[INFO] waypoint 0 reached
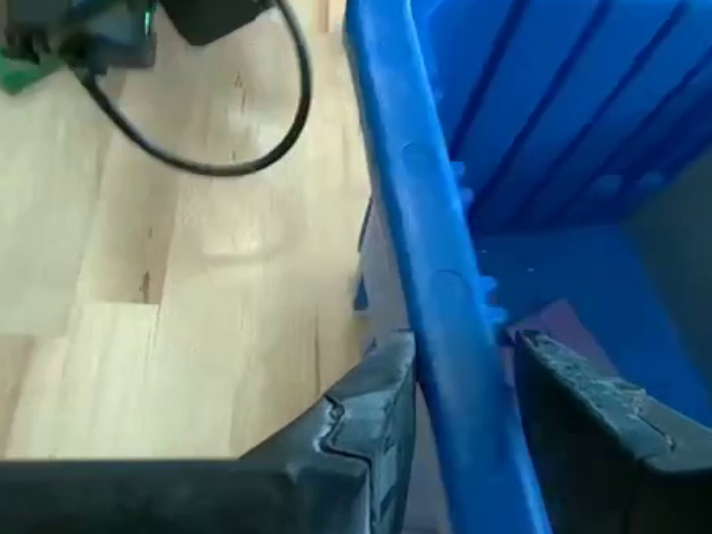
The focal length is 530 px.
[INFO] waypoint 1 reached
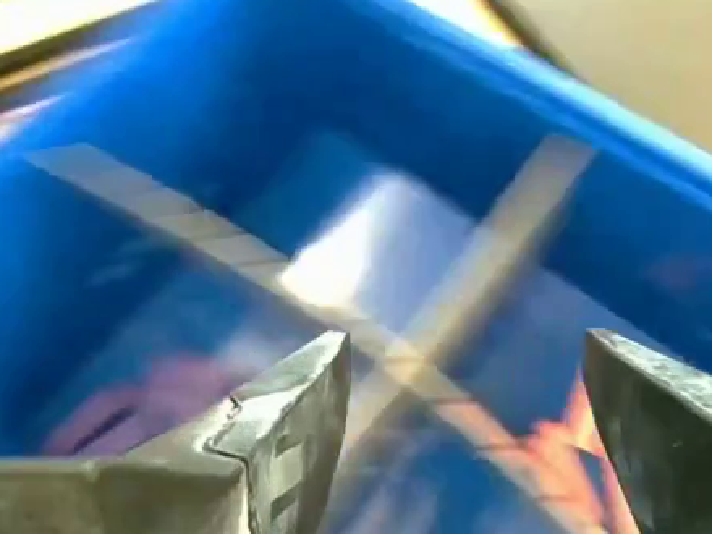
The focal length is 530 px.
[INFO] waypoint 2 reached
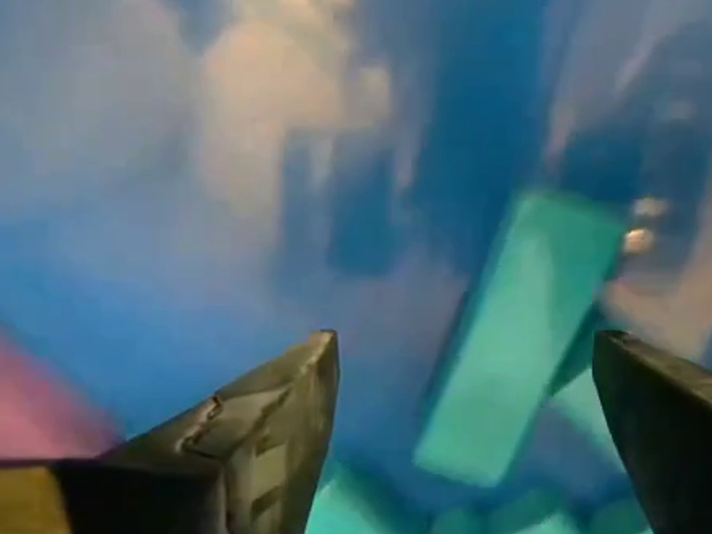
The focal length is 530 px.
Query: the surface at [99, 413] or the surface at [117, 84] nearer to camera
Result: surface at [117, 84]
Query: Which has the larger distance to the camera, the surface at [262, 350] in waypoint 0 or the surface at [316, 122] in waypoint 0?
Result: surface at [316, 122] in waypoint 0
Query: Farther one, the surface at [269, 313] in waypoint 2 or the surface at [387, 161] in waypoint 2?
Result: surface at [269, 313] in waypoint 2
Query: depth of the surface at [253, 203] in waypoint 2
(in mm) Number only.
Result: 143
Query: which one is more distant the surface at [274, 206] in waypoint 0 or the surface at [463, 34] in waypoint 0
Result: surface at [274, 206] in waypoint 0
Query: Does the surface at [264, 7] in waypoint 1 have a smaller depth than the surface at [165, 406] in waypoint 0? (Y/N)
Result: N.
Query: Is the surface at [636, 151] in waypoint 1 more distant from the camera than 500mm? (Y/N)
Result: N.
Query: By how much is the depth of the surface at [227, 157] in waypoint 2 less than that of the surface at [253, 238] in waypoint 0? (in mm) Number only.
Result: 202
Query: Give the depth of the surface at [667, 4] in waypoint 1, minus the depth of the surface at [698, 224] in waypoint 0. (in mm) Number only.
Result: 259
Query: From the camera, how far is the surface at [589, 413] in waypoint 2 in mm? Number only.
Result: 142
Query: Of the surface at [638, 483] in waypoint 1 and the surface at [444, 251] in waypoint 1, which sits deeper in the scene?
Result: surface at [444, 251] in waypoint 1
